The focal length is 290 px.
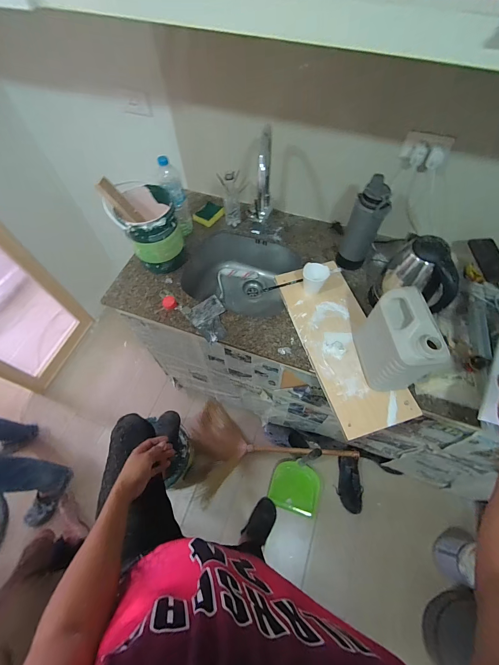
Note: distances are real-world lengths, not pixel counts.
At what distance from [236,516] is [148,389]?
903mm

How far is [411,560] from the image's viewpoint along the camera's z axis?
4.451 feet

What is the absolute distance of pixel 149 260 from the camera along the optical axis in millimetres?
926

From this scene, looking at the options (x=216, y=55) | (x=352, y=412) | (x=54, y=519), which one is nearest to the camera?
(x=352, y=412)

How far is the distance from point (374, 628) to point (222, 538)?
749mm

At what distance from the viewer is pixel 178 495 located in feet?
4.814

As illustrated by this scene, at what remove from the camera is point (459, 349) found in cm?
82.8

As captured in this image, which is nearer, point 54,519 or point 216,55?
point 216,55

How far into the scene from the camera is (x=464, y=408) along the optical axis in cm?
76.3

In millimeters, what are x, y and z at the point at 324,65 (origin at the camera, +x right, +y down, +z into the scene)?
(205, -727, 791)

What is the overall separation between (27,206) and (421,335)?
174.0 cm

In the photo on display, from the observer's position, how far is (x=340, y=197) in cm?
100.6

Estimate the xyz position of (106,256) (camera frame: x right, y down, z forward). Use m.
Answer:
(-0.888, -0.472, 1.804)

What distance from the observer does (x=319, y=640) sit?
0.282m

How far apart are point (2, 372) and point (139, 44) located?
64.94 inches

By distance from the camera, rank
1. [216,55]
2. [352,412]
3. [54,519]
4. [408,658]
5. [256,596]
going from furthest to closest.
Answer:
[54,519] > [408,658] > [216,55] > [352,412] > [256,596]

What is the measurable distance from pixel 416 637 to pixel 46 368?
7.630 ft

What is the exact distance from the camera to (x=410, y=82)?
2.248 ft

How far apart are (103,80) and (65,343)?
1.476m

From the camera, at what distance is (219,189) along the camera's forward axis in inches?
45.75

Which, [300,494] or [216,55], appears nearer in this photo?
[216,55]

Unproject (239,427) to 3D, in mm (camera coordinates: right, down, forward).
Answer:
(-58, 536, 1633)
